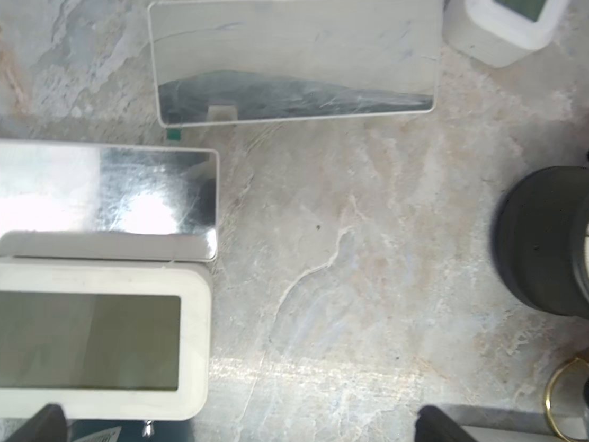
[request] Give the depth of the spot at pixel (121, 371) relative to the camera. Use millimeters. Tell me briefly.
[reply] Around 166 mm.
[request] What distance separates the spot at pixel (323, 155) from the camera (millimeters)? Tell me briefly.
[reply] About 225 mm.
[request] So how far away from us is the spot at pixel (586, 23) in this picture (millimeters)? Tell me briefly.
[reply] It's 252 mm away.
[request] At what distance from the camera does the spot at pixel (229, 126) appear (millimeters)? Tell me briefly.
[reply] The depth is 214 mm.
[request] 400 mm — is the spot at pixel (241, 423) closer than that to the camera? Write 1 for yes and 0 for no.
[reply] 1
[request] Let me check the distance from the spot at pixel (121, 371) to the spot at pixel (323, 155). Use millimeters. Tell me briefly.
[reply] Just about 159 mm.
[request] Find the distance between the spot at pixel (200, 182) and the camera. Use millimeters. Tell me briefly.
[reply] 189 mm from the camera.
